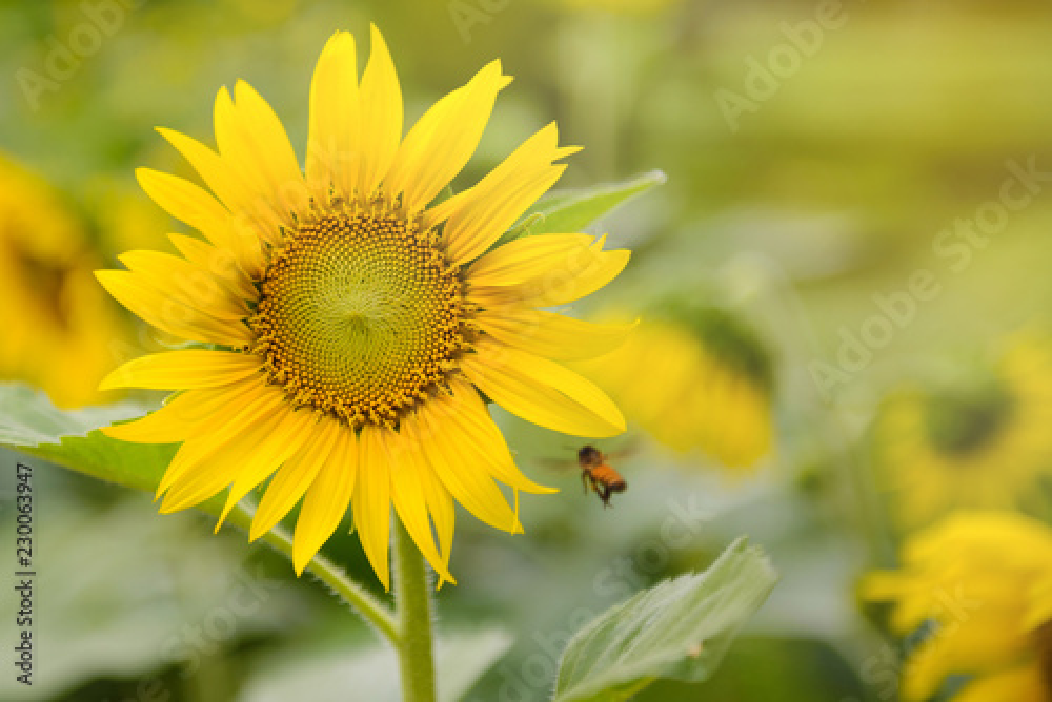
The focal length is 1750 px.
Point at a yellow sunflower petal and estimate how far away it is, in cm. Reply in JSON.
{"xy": [379, 116], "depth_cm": 41.8}
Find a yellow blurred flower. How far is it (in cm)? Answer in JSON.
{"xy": [695, 385], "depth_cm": 71.6}
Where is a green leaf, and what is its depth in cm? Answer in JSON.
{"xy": [579, 207], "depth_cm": 43.6}
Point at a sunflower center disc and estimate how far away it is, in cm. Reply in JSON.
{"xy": [360, 318], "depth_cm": 43.4}
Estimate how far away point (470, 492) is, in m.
0.424
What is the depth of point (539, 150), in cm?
41.9
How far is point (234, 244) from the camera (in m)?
0.420
